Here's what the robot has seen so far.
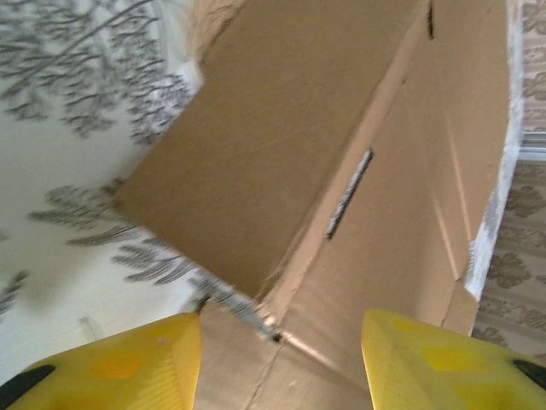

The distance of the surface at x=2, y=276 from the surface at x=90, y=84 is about 47 millimetres.
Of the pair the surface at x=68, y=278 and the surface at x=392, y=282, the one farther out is the surface at x=392, y=282.
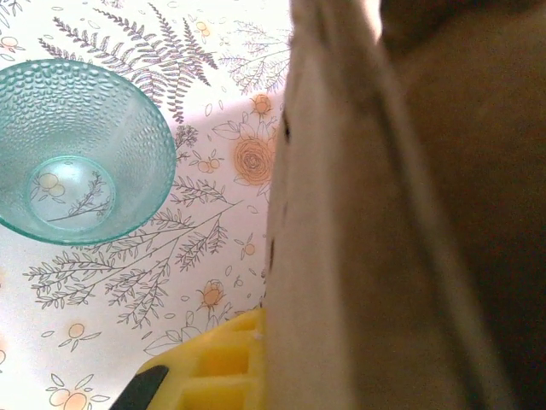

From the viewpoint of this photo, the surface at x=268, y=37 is 328 millimetres away.
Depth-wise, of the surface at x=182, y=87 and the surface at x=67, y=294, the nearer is the surface at x=67, y=294.
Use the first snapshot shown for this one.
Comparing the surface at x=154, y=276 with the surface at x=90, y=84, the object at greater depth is the surface at x=154, y=276.
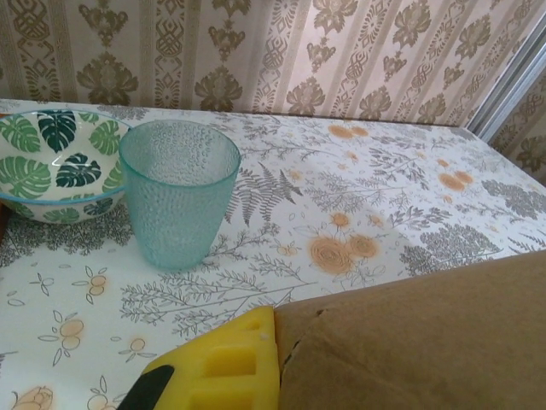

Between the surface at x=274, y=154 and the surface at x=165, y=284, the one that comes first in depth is the surface at x=165, y=284.
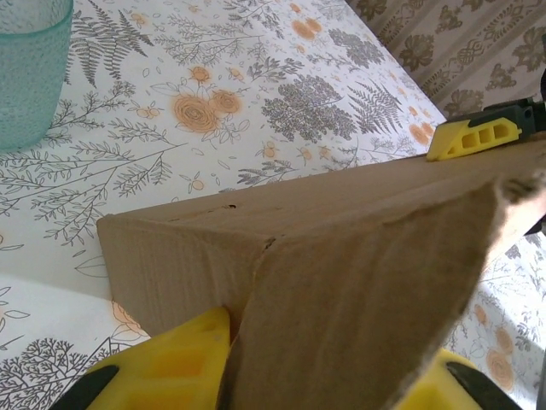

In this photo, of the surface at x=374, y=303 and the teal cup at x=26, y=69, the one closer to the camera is the surface at x=374, y=303.
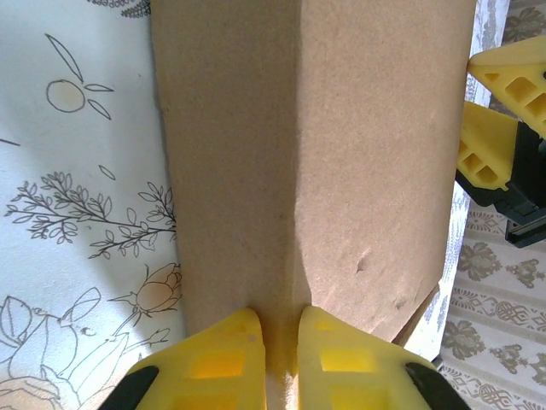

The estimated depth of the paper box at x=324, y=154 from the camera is 83 millimetres.
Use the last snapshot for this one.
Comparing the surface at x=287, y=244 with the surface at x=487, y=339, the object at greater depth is the surface at x=487, y=339.
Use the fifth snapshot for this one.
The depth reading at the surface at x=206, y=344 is 72 millimetres.
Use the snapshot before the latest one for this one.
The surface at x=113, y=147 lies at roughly 248 millimetres from the camera.
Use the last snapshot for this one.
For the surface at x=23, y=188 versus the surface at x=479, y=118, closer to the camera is the surface at x=23, y=188.
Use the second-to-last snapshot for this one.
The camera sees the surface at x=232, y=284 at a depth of 99 millimetres.
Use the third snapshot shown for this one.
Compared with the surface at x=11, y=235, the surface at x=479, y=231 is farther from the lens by 163 millimetres.
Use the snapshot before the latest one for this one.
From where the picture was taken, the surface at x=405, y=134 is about 495 millimetres away.
